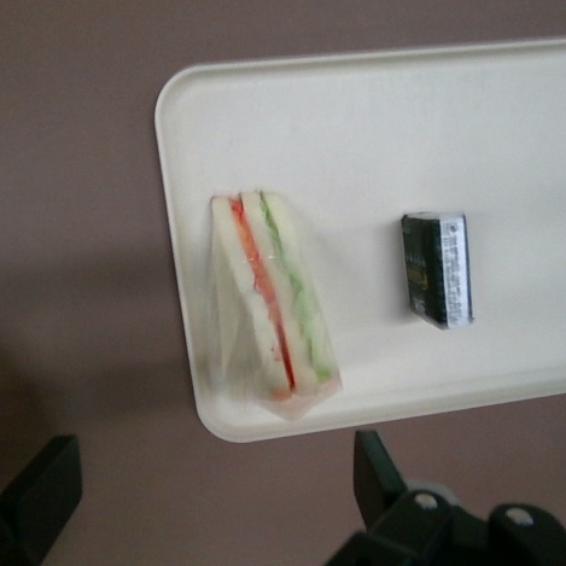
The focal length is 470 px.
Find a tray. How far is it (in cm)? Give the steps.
Position in the image: (520, 130)
Endpoints: (407, 51), (434, 413)
Size in the image = √((434 − 407)² + (413 − 51)²) = 363 px
Real size ≈ 28.1 cm
Depth = focal length × real size ÷ size in the image = 470 × 28.1 ÷ 363 = 36.4 cm
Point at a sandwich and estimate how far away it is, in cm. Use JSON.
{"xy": [272, 296], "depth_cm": 29.1}
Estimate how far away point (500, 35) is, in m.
0.339
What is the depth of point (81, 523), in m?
0.368
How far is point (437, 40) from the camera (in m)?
0.335
